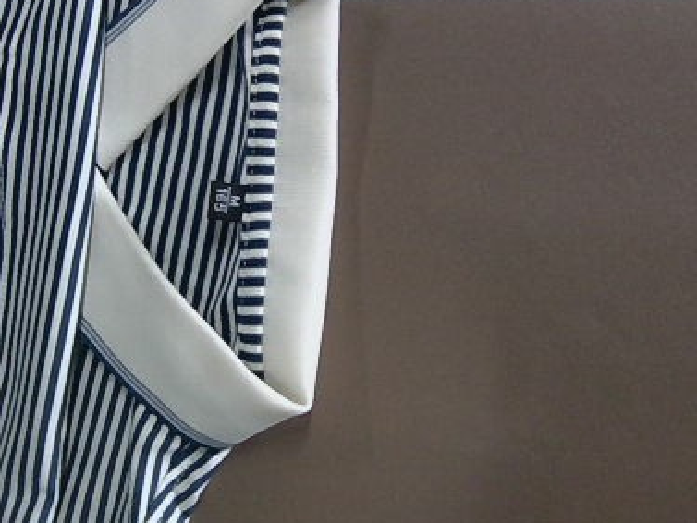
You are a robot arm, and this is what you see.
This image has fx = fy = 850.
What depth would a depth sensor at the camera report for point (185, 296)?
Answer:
0.297 m.
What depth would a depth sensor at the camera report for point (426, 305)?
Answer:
0.296 m.
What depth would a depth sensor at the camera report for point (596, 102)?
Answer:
0.289 m.
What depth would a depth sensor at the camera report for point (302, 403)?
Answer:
0.288 m.
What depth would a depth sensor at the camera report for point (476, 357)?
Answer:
0.290 m.
